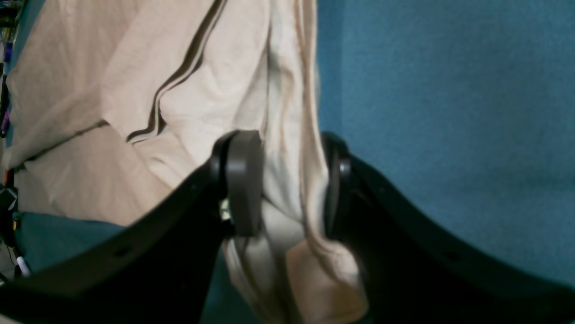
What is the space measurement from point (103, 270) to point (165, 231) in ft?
0.051

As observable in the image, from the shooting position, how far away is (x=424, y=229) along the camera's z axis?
0.061m

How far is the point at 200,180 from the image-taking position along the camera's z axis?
0.085 metres

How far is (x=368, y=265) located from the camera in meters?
0.080

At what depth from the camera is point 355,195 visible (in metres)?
0.082

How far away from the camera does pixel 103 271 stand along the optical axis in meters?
0.049

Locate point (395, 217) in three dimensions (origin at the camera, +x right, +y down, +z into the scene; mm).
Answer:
(29, 15, 65)

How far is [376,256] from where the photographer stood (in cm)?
7.5

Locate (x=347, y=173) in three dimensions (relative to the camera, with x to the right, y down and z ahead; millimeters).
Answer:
(20, 4, 84)

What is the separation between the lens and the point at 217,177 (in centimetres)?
8.5

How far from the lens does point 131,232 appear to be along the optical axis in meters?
0.062

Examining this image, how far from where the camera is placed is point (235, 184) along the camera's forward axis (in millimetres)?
85

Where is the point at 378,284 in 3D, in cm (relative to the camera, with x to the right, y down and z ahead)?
(2.8, 3.8, 7.6)
